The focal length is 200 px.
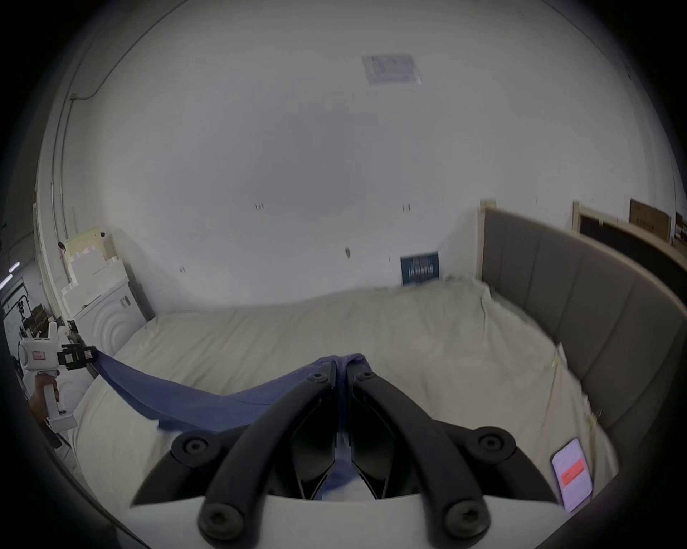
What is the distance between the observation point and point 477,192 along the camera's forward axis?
716 mm

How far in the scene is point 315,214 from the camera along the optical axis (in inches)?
32.10

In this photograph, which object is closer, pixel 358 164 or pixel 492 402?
pixel 492 402

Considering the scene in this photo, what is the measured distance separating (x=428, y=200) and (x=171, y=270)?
58.56 inches

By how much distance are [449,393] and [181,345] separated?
1.031 metres

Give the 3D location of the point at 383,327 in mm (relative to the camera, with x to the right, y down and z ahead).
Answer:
(125, 167, 630)

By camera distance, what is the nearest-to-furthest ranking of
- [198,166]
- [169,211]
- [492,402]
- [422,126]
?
[492,402], [422,126], [198,166], [169,211]

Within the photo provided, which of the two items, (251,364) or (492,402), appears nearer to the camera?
(492,402)

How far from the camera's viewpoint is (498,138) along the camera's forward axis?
0.598 m

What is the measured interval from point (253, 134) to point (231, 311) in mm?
864

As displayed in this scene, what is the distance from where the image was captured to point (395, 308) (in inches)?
27.86

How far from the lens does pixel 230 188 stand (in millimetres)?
781

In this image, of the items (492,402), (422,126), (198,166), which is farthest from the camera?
(198,166)

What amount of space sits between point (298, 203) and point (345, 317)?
49.8cm

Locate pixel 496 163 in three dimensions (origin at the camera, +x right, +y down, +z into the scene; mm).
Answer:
(680, -498, 650)

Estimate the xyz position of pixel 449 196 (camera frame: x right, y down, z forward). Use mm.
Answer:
(442, -331, 740)

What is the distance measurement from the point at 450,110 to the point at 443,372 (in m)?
0.957

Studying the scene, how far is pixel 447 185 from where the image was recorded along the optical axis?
0.724 meters

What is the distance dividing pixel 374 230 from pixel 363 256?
0.399 feet

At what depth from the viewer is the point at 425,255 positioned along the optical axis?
2.798 ft

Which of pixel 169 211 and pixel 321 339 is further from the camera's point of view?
pixel 169 211

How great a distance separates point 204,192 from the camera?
2.591ft

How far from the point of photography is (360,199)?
780mm
